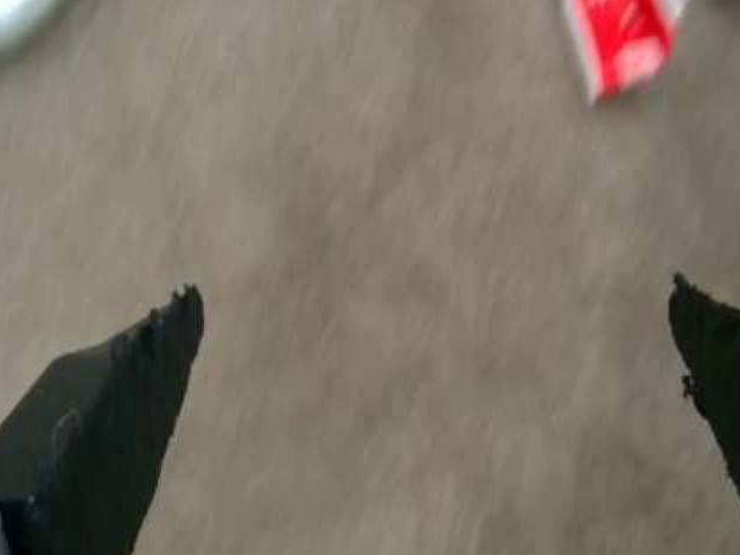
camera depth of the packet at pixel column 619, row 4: 54.8 cm.
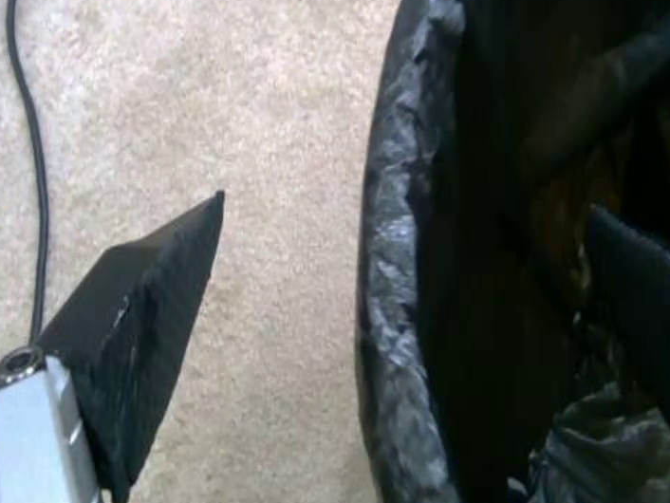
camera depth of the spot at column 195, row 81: 41.2 cm.
